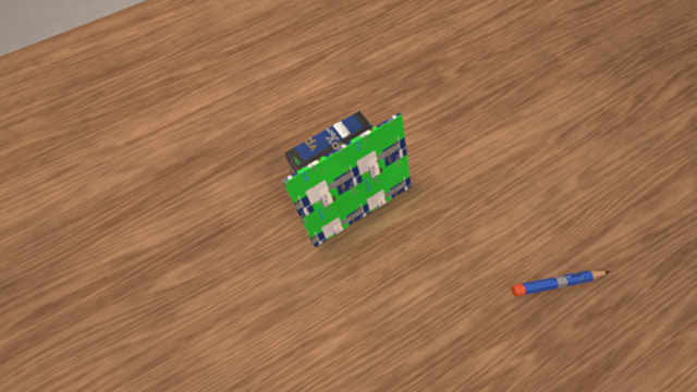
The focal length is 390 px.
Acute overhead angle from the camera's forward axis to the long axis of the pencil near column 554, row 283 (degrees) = 80
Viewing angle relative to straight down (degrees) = 23
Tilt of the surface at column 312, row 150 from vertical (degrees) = 90
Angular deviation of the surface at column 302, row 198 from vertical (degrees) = 21
